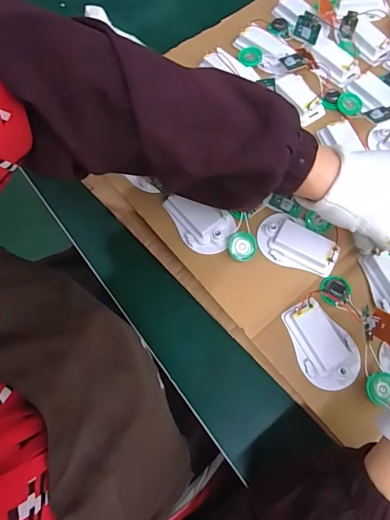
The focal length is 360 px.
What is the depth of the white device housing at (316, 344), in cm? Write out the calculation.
Edges: (297, 303), (346, 388)
True size ≈ 8.6 cm
Size in the image = √((346 - 297)² + (388 - 303)²) = 98 px
Depth = focal length × true size / size in the image = 360 × 8.6 / 98 = 31.6 cm
